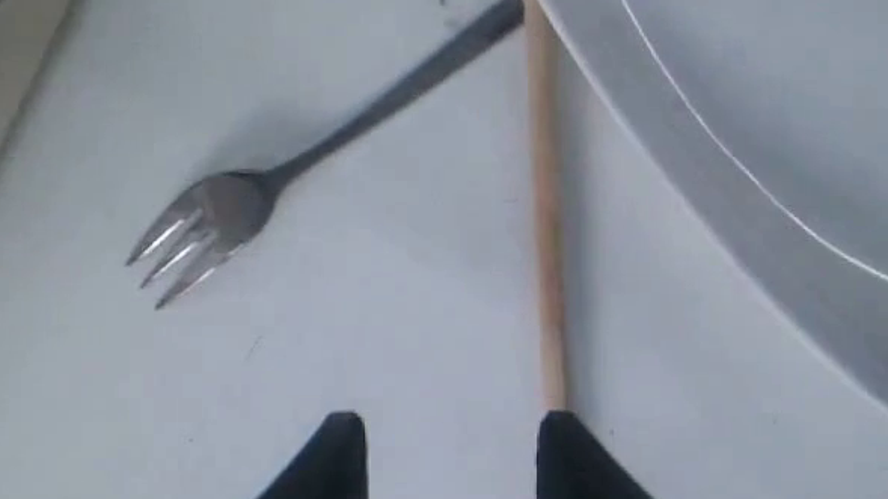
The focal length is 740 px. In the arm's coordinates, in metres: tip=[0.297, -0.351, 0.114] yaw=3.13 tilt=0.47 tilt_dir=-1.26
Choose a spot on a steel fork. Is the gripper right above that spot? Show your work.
Steel fork: at (204, 228)
Going straight down, the gripper lands at: (496, 411)
Offset right in the picture ≈ -0.088 m
Offset up in the picture ≈ 0.052 m
Picture right, in the arm's axes = (cos(yaw), sin(yaw)) = (cos(3.13), sin(3.13)) = (-1.000, 0.012)
Picture up, in the arm's axes = (-sin(yaw), cos(yaw)) = (-0.012, -1.000)
Move = offset right * picture right + offset up * picture up = -0.088 * (-1.000, 0.012) + 0.052 * (-0.012, -1.000) = (0.087, -0.053) m
New position = tip + move = (0.297, -0.351) + (0.087, -0.053) = (0.384, -0.404) m
Distance to move = sqrt(0.087^2 + (-0.053)^2) = 0.102 m
Lined up (within 0.02 m)? 0.102 >= 0.02, so no
